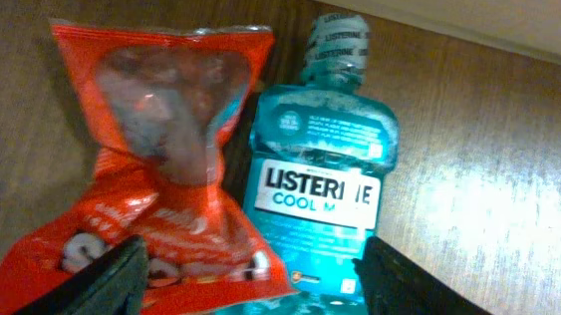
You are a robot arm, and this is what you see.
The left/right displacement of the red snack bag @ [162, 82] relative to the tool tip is 4 centimetres to the left.
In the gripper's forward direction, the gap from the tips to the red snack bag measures 8 centimetres.
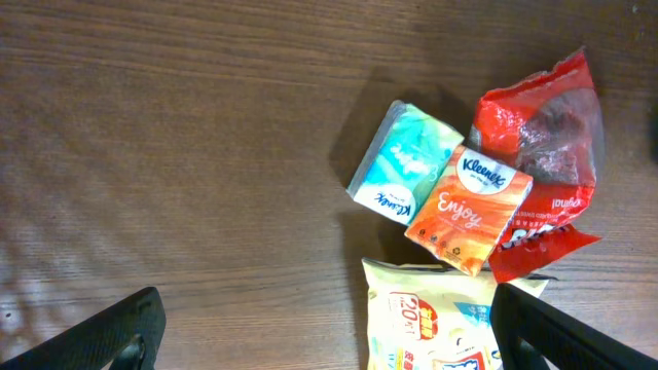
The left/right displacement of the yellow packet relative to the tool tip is 7 centimetres to the right.
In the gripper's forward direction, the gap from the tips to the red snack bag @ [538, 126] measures 14 centimetres.
